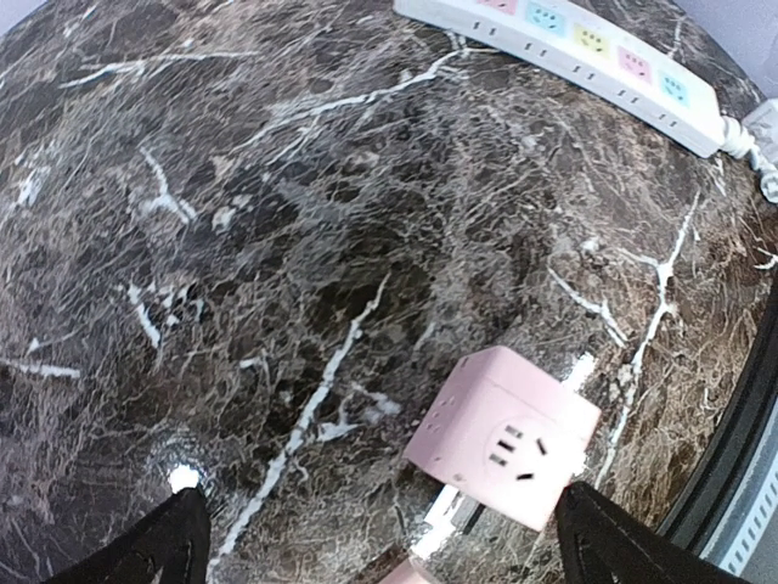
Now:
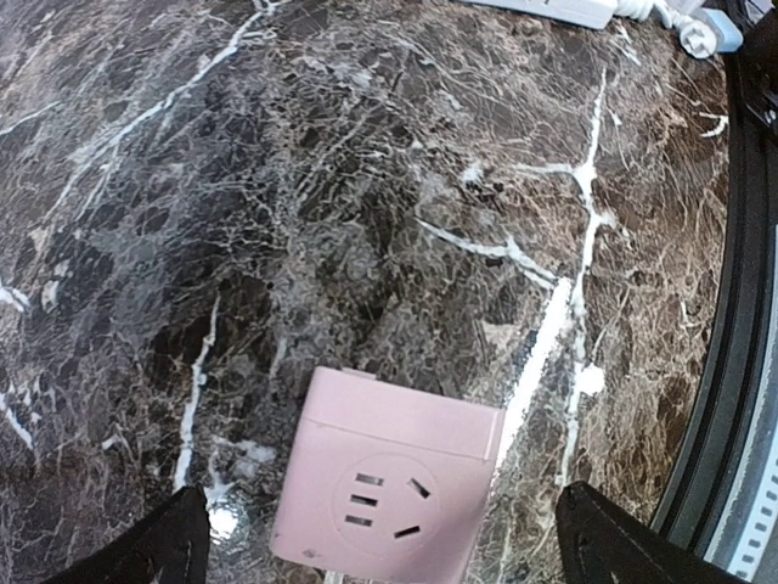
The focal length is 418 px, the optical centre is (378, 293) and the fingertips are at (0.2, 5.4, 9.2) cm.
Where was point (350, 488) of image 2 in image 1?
[500, 434]
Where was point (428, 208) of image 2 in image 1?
[556, 260]
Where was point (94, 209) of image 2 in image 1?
[286, 162]
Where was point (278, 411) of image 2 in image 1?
[413, 377]
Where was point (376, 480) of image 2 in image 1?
[516, 433]
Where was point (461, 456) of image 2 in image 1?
[571, 433]
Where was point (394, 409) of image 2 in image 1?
[542, 388]
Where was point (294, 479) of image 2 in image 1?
[468, 418]
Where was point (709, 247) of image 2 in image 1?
[736, 354]
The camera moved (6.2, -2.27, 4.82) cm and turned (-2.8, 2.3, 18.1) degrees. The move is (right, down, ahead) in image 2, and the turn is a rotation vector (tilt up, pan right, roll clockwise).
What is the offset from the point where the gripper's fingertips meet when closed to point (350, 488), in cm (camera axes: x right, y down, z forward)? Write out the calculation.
Same point in image 1: (500, 434)
Lens distortion: too large to triangulate
Depth by eye ≈ 10.6 cm
Right of the camera ≈ -0.8 cm
Down from the camera ≈ 5.3 cm
Offset = (right, down, depth) - fingertips = (-0.8, 5.3, 10.6) - (0.2, 5.4, 9.2) = (-1.0, -0.1, 1.4) cm
Between the fingers? maybe
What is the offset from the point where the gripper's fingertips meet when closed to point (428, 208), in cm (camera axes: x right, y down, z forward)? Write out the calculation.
Same point in image 1: (556, 260)
Lens distortion: too large to triangulate
Depth by eye ≈ 19.1 cm
Right of the camera = (x - centre x) × depth / focal length = (428 - 378) × 19.1 / 418 = 2.3 cm
Down from the camera = (y - centre y) × depth / focal length = (208 - 293) × 19.1 / 418 = -3.9 cm
Offset = (right, down, depth) - fingertips = (2.3, -3.9, 19.1) - (0.2, 5.4, 9.2) = (2.1, -9.3, 9.9) cm
Between the fingers? no
